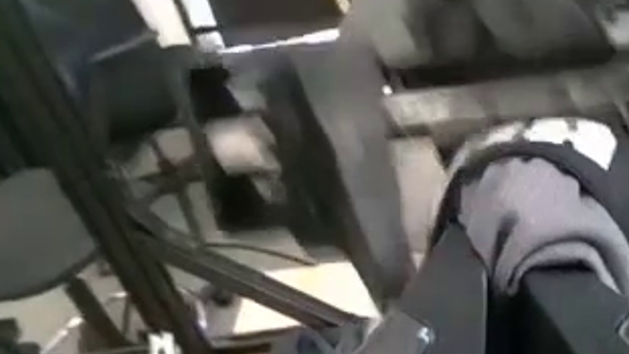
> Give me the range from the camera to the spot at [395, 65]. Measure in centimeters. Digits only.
17.0
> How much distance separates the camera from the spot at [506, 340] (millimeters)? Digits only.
90
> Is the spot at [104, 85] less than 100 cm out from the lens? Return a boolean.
False
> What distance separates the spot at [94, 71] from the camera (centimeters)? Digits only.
225.4
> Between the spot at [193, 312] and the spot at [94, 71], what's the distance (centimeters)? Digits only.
171.3
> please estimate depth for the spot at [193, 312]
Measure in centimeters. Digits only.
70.9
